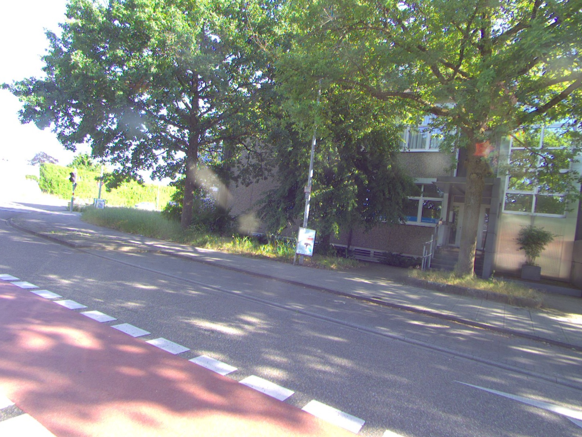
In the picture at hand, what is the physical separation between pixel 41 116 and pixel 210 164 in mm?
9333

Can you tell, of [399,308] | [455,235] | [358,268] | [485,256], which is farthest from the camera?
[455,235]

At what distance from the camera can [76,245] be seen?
36.4 ft

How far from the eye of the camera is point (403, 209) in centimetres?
1626

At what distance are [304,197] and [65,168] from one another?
6331 cm

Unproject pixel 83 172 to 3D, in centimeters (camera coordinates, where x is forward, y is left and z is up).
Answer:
(6594, 3800, 816)

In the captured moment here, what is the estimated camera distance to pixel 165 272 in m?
9.02

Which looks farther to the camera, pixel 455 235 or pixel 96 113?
pixel 455 235

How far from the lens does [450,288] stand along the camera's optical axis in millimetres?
9743

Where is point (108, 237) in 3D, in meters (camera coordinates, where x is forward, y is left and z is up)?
(13.99, 7.13, -0.71)

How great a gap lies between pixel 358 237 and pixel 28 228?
15.6 meters

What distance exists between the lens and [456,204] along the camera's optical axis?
1854cm

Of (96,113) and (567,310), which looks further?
(96,113)

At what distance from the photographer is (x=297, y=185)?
1479cm

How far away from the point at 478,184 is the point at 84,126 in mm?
14925

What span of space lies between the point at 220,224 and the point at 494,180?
41.1ft

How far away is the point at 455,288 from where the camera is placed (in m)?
9.67

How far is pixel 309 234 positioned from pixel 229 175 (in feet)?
33.4

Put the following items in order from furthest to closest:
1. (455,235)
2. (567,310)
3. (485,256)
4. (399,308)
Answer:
1. (455,235)
2. (485,256)
3. (567,310)
4. (399,308)

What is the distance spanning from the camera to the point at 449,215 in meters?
18.1

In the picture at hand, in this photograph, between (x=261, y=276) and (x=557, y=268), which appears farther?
(x=557, y=268)

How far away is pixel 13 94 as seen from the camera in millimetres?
13290

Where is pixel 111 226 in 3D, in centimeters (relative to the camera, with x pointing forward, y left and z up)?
(1773, 888, -39)
